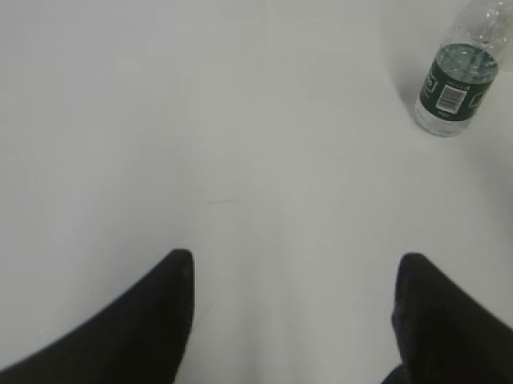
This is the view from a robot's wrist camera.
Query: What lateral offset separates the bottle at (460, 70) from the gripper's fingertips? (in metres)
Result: 0.146 m right
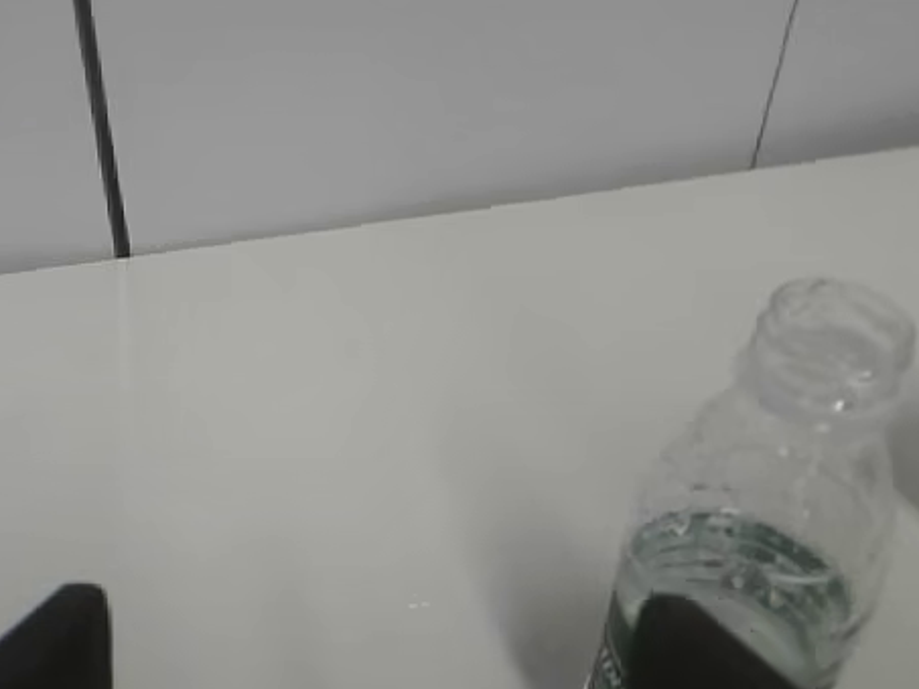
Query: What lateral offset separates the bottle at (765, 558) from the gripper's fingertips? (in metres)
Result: 0.086 m right
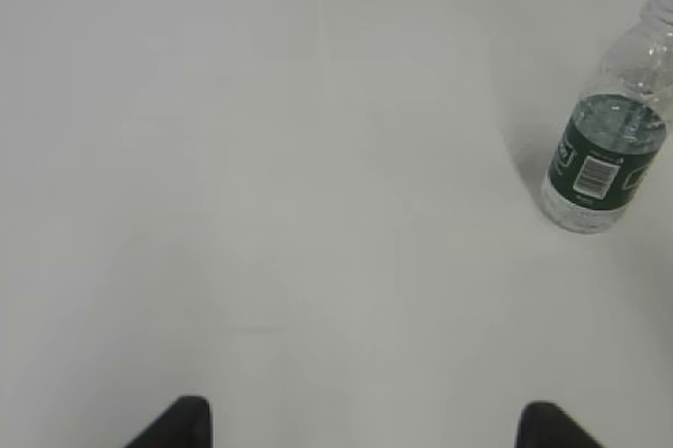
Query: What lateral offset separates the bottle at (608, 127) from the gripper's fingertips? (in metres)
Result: 0.143 m right
